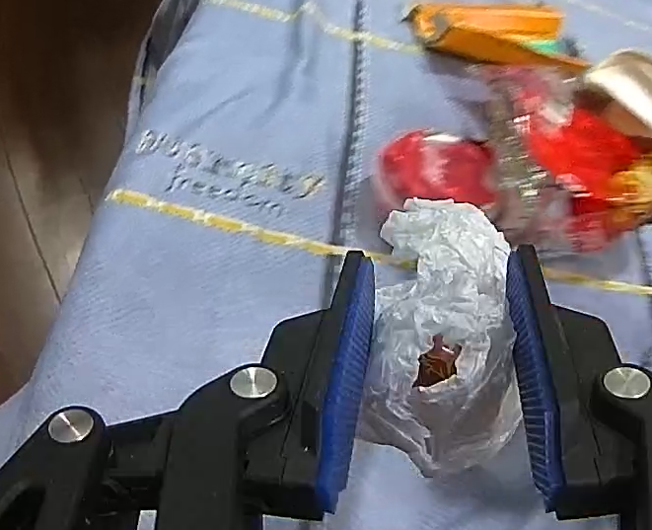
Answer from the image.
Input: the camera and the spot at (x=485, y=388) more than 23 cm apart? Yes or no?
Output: no
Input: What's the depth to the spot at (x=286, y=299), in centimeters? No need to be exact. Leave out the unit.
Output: 24
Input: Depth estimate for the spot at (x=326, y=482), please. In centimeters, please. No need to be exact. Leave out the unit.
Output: 8
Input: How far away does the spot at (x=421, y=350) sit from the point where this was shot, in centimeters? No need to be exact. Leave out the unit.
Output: 12
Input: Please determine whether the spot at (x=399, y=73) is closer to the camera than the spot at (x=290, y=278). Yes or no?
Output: no
